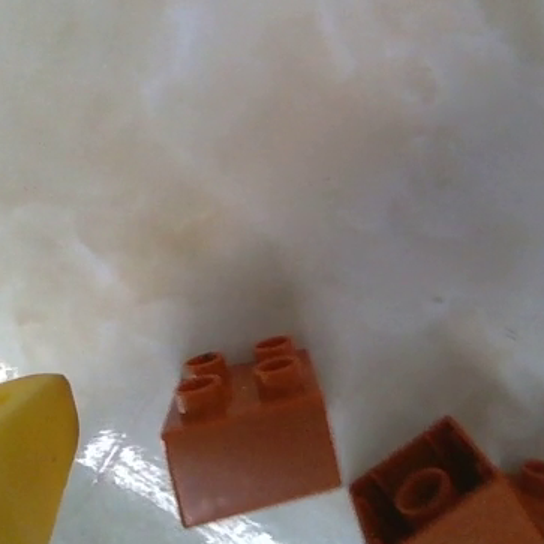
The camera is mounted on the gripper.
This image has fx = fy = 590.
A gripper closing on the orange-brown lego at [246, 435] needs an opening of about 3.0 centimetres.
The orange-brown lego at [246, 435] lies at roughly 11.1 centimetres from the camera.
